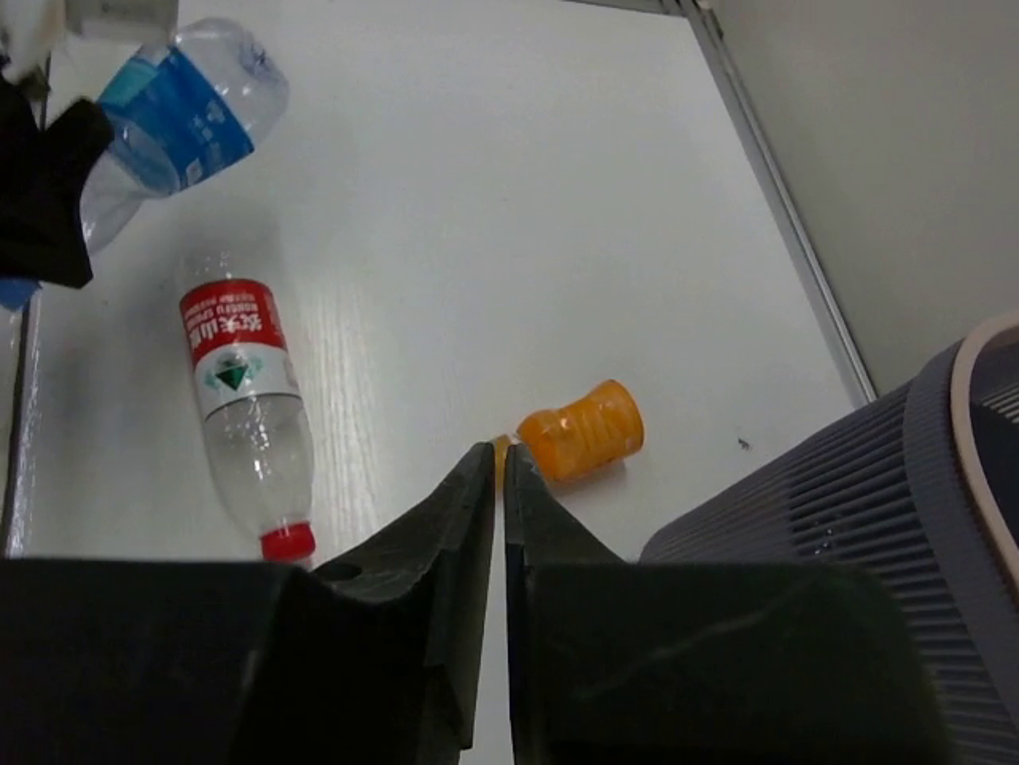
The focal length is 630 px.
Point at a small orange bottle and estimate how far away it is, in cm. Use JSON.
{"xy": [581, 432], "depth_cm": 45.7}
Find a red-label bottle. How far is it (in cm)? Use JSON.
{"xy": [239, 397], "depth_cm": 39.4}
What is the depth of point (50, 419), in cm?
41.0
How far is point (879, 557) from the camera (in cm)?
25.5
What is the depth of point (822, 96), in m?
0.692
